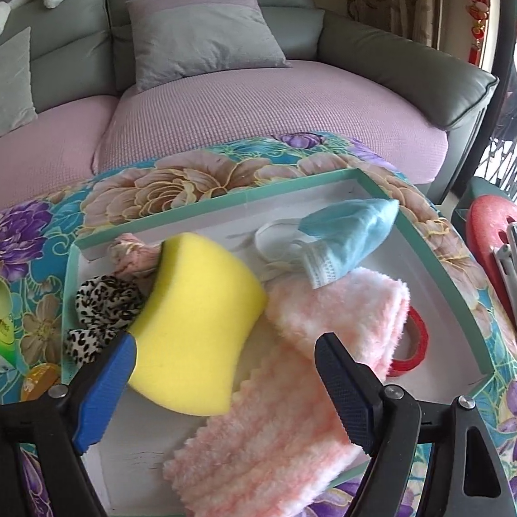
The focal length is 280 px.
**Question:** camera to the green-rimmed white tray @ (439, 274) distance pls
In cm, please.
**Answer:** 17.3

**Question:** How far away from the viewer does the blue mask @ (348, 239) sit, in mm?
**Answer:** 139

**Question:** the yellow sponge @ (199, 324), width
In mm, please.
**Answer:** 63

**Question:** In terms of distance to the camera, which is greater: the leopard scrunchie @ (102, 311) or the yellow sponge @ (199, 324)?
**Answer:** leopard scrunchie

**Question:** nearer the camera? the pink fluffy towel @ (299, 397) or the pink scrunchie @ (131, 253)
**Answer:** pink fluffy towel

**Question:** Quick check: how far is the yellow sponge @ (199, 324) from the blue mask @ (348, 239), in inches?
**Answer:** 3.7

